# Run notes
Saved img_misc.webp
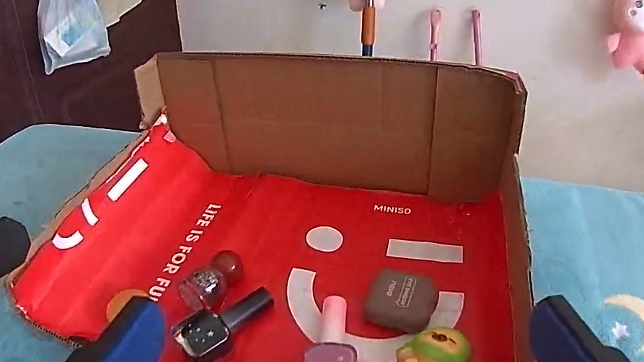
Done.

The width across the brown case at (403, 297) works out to 2 inches.
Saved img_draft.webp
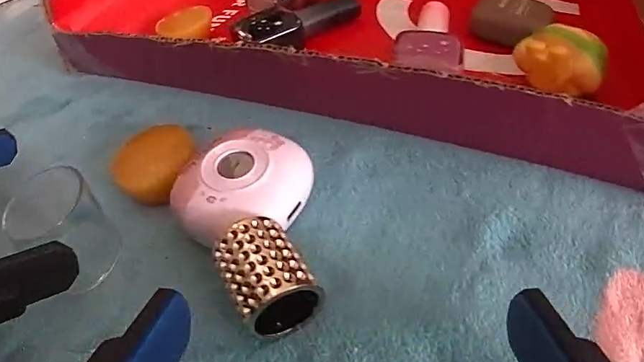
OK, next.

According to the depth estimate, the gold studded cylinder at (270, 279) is 5 inches from the camera.
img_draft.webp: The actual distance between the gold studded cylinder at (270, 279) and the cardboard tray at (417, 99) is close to 3 inches.
